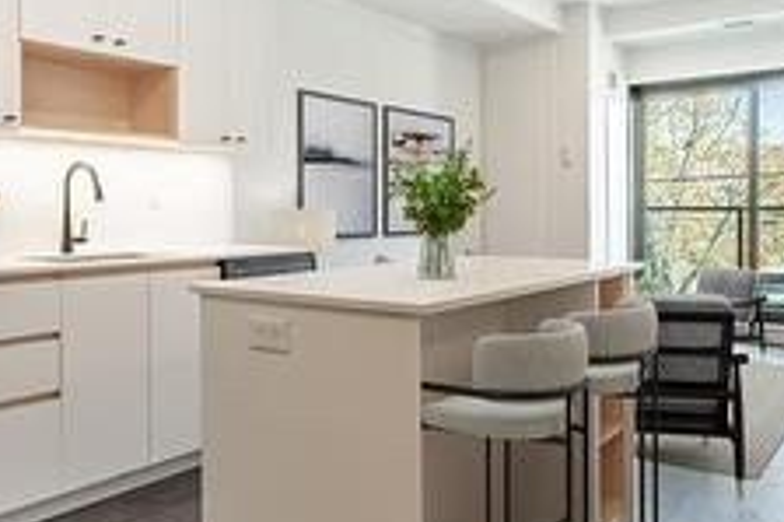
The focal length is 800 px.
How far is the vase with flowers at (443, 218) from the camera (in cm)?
236.7
